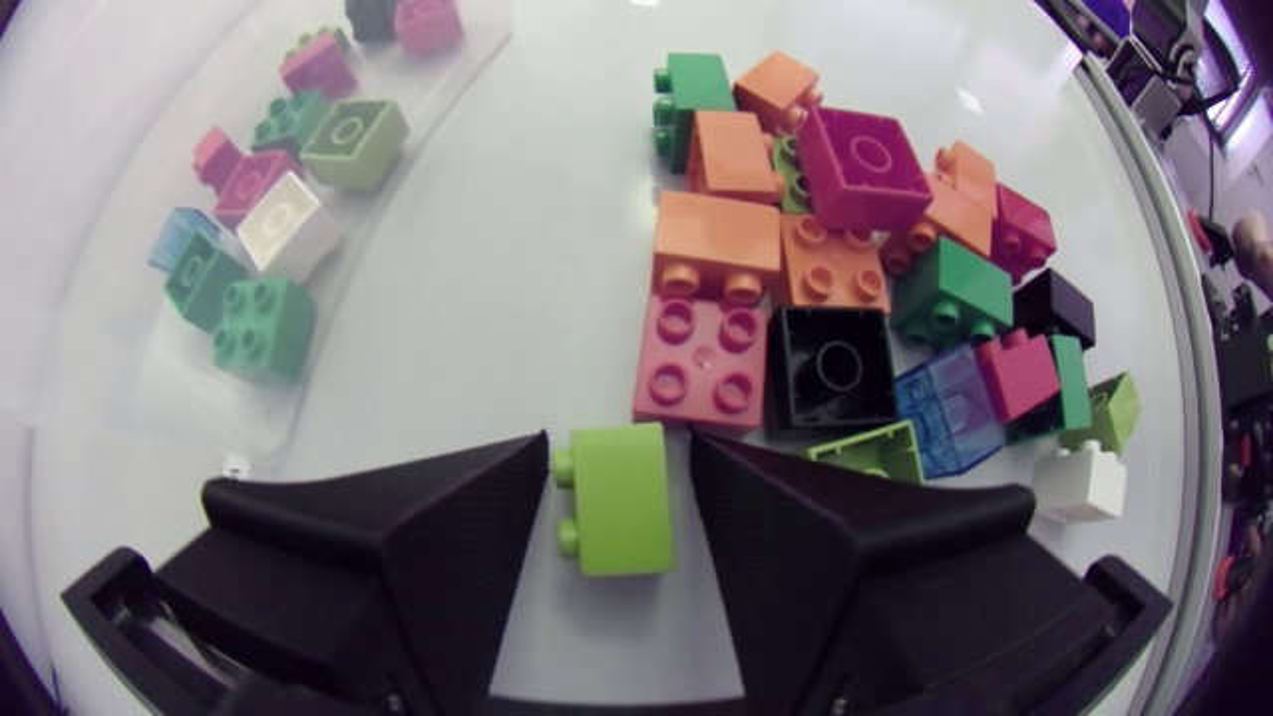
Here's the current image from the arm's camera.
Say which is nearer to the lens: the lime brick near [621, 504] or the black brick near [832, 368]. Reply in plain English. Answer: In the comparison between the lime brick near [621, 504] and the black brick near [832, 368], the closer to the camera is the lime brick.
What's the minimum gripper opening that fits around the lime brick near [621, 504]? Round it. Reply in plain English. Answer: The breadth of the lime brick near [621, 504] is about 0.02 meters.
Estimate the camera's range to the pink brick near [701, 358]. Round it. Reply in plain English. Answer: From where the picture was taken, the pink brick near [701, 358] is about 0.11 meters away.
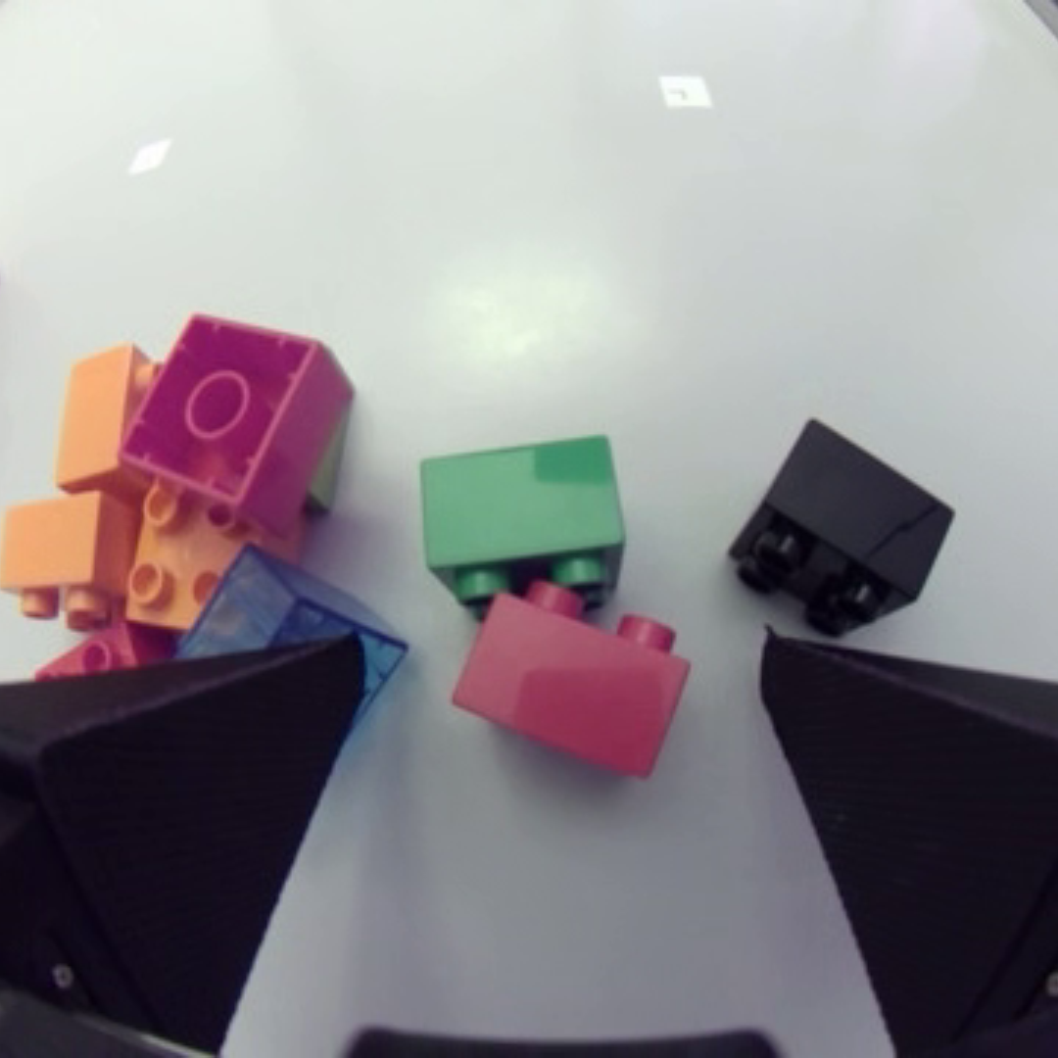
What's the minimum gripper opening that fits around the red brick near [574, 683]? Round it. Reply in plain English. Answer: The breadth of the red brick near [574, 683] is about 0.02 meters.
Estimate the camera's range to the red brick near [574, 683]. Round it. Reply in plain English. Answer: From where the picture was taken, the red brick near [574, 683] is about 0.09 meters away.
